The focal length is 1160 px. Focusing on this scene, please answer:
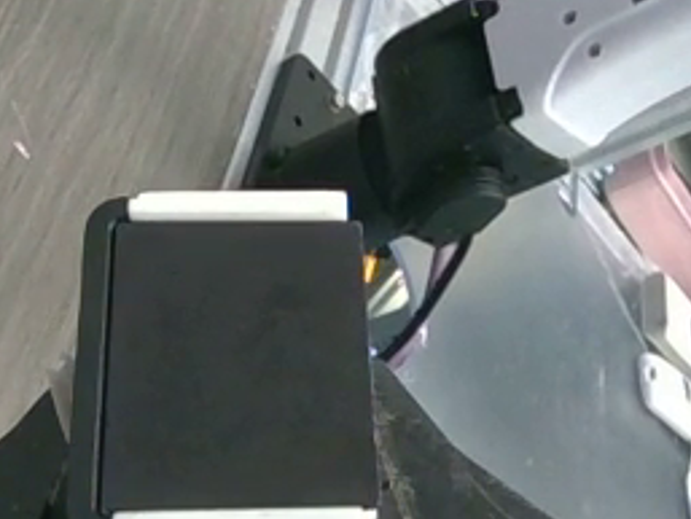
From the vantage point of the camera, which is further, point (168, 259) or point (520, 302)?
point (520, 302)

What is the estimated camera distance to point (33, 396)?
42.4 centimetres

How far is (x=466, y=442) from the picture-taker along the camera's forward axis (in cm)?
66.0

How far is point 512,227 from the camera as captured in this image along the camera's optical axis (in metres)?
0.798

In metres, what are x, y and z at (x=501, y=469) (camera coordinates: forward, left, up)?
(0.681, -0.088, -0.120)

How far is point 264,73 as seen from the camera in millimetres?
625

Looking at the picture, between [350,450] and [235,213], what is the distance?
0.072 feet

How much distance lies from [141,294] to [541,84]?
0.392 m

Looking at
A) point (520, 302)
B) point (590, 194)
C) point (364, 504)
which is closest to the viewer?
point (364, 504)

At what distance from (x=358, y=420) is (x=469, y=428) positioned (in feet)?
1.928

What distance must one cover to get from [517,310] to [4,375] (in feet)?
1.384

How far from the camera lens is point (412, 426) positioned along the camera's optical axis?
0.366ft

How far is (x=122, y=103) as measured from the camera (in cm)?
52.2

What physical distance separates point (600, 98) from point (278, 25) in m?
0.241

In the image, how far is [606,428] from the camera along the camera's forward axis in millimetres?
807

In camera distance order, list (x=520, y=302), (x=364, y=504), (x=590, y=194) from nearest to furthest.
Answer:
(x=364, y=504) → (x=520, y=302) → (x=590, y=194)

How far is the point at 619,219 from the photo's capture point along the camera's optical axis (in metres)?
0.958

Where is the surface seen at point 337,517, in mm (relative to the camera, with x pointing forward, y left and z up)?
(86, 1, -19)

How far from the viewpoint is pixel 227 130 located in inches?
22.80

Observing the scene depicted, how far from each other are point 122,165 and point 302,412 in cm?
43.3

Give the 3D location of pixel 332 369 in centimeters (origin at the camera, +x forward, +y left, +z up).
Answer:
(9.1, 0.1, -0.8)

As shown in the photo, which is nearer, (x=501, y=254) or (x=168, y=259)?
(x=168, y=259)
